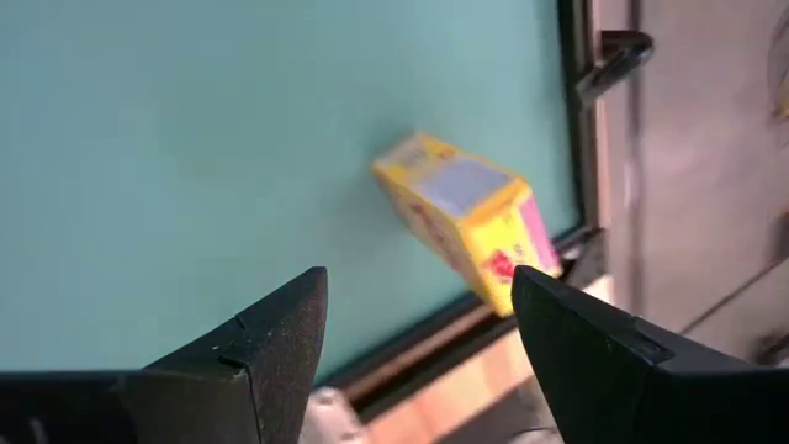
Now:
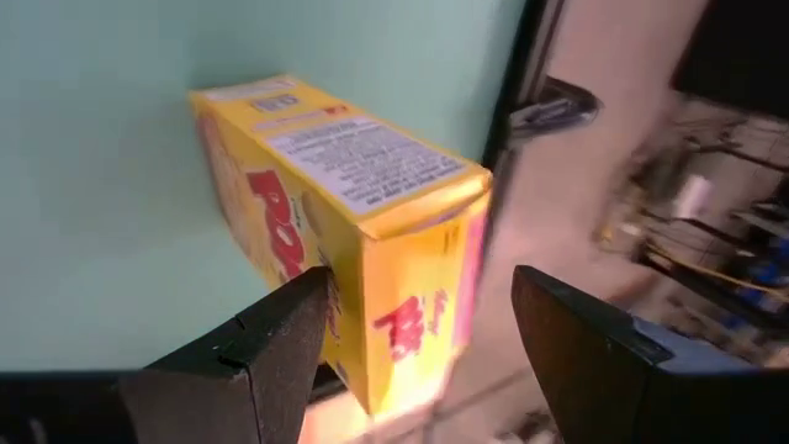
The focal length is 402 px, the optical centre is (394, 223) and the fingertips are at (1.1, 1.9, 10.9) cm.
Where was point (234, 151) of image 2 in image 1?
[401, 194]
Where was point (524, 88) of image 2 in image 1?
[579, 59]
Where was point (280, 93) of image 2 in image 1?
[415, 149]
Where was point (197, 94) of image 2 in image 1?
[373, 165]
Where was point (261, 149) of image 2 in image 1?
[411, 193]
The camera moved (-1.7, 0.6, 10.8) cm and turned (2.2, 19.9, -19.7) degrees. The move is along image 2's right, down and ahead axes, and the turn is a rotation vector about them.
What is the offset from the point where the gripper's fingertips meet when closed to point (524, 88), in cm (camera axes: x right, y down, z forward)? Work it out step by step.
Same point in image 1: (579, 59)
Lens distortion: small
Corrected for the turn = (579, 59) rotated by (-2.2, -19.9, 19.7) degrees = (465, 134)
Shift in x = 465 - 524 = -59 px
Pixels from centre = 465 - 394 = 71 px
Depth = (focal length * move right - pixels from centre * move ahead) / shift = (402 * (-1.7) - 71 * 10.8) / (-59) = (-683.4 - 766.8) / (-59) = -1450.2 / (-59) = 24.6 cm
Right of the camera = (x - centre x) * depth / focal length = (524 - 394) * 24.6 / 402 = 8.0 cm
Down from the camera = (y - centre y) * depth / focal length = (88 - 223) * 24.6 / 402 = -8.3 cm
From the fingertips = (right, down, depth) - fingertips = (8.0, -8.3, 24.6) - (1.1, 1.9, 10.9) = (6.9, -10.2, 13.7) cm
If I closed now, would that point be between the fingertips? no
